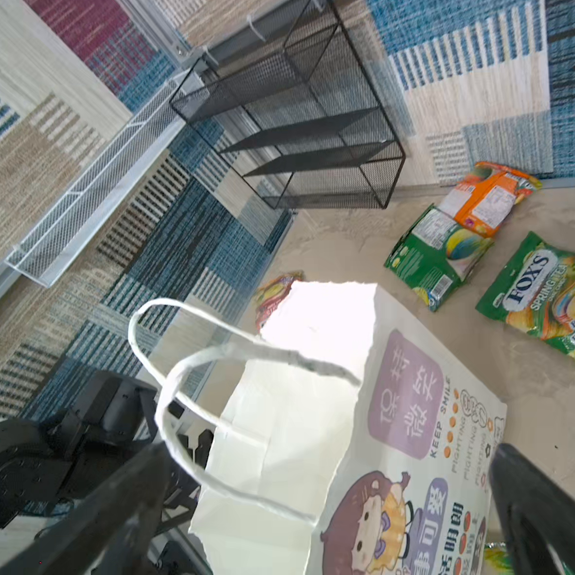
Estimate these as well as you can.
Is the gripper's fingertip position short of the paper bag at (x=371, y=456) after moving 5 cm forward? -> Yes
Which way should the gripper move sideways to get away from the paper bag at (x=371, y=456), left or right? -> Left
